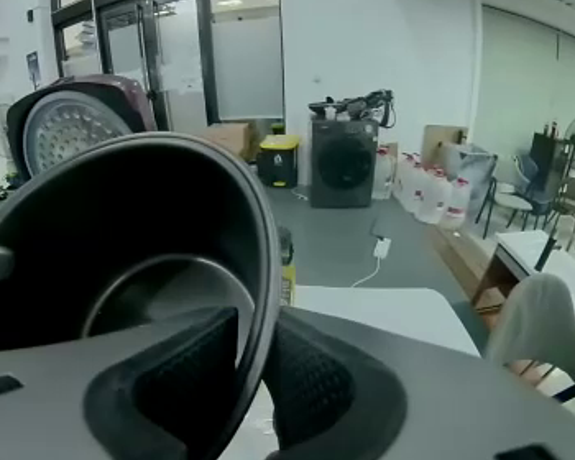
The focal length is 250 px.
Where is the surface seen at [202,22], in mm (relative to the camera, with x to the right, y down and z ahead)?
(-958, -2459, 2203)

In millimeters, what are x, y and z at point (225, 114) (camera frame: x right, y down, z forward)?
(-778, -1484, 2894)

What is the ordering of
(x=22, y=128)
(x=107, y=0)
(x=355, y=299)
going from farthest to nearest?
(x=107, y=0) → (x=355, y=299) → (x=22, y=128)

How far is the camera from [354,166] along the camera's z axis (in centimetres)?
220.9

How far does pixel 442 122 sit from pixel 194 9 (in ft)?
10.924

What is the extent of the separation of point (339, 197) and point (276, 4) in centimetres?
232.1

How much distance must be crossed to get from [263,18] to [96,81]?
3026 mm

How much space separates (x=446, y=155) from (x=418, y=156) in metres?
0.337

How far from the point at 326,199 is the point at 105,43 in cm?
358.2

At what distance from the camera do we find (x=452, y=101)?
8.125 ft

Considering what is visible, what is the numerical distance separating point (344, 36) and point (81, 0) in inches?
142.70

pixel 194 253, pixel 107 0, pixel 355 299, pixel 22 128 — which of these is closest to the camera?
pixel 194 253

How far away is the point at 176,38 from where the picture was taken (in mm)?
2308

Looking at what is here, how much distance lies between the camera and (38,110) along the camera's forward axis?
20.9 cm

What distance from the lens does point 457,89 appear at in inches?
94.43

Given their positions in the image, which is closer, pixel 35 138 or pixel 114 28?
pixel 35 138

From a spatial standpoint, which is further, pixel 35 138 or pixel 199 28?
pixel 199 28

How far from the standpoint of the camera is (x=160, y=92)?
8.831 ft

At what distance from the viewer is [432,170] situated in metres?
2.283

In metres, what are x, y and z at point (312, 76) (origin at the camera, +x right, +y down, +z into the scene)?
(0.324, -1.669, 2.417)

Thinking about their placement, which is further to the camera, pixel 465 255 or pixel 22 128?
pixel 465 255

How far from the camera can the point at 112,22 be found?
206.9cm

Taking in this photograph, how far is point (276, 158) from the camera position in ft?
8.541
